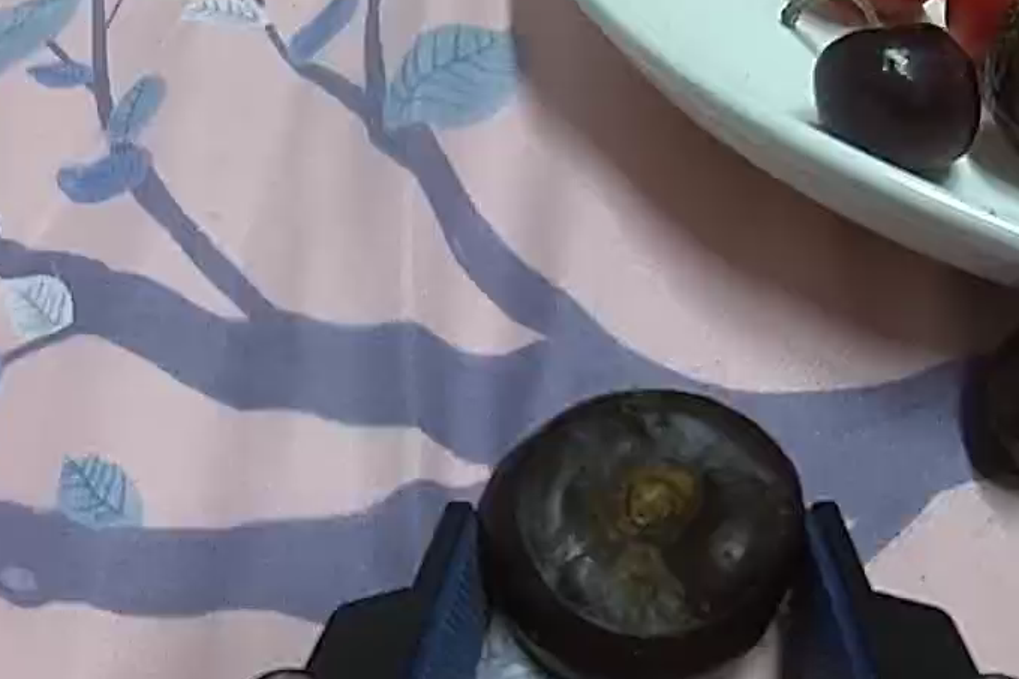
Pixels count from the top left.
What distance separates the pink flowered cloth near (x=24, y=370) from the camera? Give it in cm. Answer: 14.7 cm
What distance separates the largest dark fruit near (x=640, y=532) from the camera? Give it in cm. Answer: 10.9 cm
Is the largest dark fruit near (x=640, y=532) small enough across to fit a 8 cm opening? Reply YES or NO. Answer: YES
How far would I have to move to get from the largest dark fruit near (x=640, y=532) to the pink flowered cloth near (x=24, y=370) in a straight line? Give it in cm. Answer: 12.4 cm
